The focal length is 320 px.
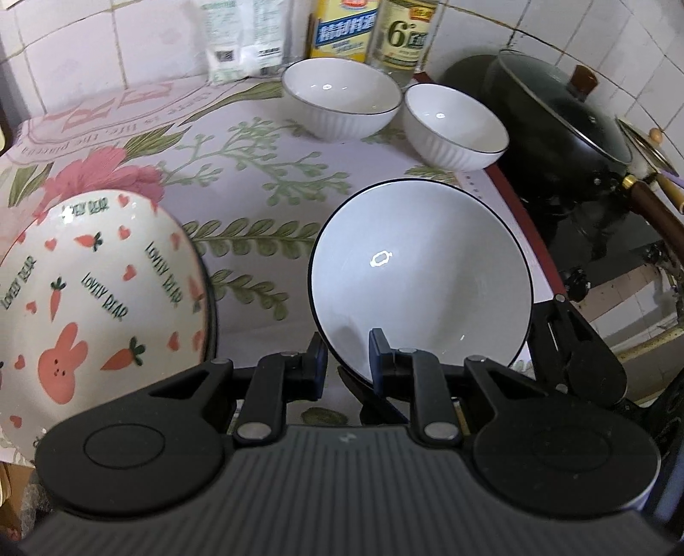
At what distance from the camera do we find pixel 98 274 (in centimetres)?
17.7

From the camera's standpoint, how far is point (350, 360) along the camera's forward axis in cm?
14.0

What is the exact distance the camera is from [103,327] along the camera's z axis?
0.534ft

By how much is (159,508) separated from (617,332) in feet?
3.12

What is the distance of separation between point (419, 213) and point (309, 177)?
13.6 centimetres

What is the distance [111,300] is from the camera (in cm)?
17.2

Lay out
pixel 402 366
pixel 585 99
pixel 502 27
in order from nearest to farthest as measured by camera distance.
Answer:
pixel 402 366
pixel 585 99
pixel 502 27

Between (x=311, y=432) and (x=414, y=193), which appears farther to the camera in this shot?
(x=414, y=193)

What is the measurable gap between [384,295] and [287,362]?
0.10 m

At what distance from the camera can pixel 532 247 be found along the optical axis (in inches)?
11.71

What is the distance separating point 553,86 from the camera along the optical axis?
0.994 ft

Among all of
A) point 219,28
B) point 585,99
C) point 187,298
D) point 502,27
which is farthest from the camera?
point 502,27

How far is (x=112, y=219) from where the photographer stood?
0.611 feet

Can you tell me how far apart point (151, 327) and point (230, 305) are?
5.9 centimetres

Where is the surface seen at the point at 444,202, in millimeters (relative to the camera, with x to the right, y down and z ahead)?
(56, -35, 174)

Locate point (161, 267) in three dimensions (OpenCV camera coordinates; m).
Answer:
(-0.121, 0.002, 0.185)

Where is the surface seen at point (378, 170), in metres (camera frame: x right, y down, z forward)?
(0.032, -0.092, 0.303)

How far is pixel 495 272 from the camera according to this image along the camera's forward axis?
172 millimetres

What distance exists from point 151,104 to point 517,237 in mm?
451

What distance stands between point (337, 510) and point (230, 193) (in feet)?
0.85

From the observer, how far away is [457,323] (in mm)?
182

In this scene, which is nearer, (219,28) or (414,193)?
(414,193)

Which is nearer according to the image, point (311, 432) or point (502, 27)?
point (311, 432)
